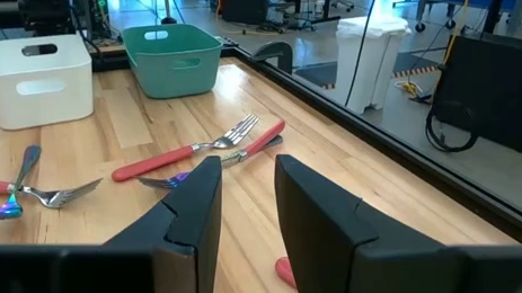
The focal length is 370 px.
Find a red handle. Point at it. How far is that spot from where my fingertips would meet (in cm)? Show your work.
Where the fingertips would meet: pixel (252, 168), depth ≈ 10.9 cm
Red handle: pixel (141, 167), depth ≈ 40.2 cm
Ahead = object depth - fingertip depth = 40.2 - 10.9 = 29.3 cm
Right of the fingertips ≈ -9.4 cm
Down from the fingertips ≈ 4.9 cm
Distance = √(ahead² + right² + down²) = √(29.3² + (-9.4)² + 4.9²) = 31.2 cm
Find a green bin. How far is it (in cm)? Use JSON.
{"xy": [183, 69], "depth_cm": 56.8}
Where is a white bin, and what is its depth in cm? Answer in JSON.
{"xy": [37, 85], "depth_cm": 47.5}
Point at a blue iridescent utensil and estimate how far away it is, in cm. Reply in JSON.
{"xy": [8, 211], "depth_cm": 32.1}
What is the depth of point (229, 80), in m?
0.674
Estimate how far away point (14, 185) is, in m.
0.366
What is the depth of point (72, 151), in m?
0.443
